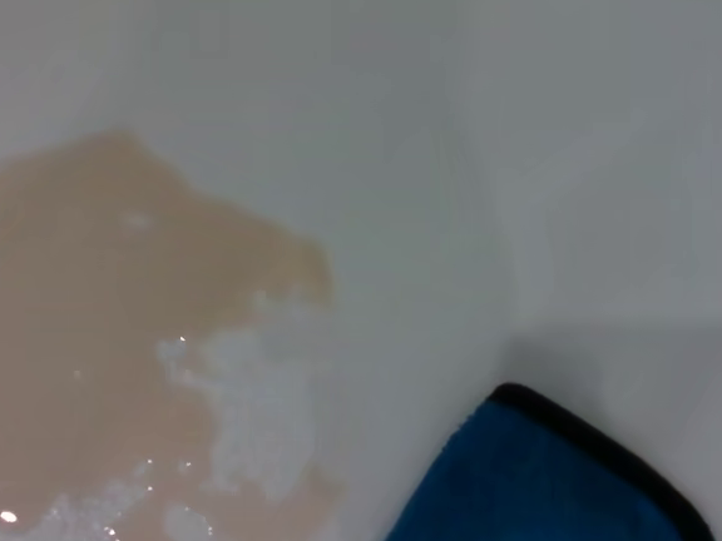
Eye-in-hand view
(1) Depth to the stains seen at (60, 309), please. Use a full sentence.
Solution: Relative to the camera, the stains seen at (60, 309) sit at a depth of 252 mm.
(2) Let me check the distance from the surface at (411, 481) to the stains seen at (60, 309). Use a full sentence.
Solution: The segment joining the surface at (411, 481) and the stains seen at (60, 309) has a length of 130 mm.
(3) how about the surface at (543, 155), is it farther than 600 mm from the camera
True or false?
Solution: false
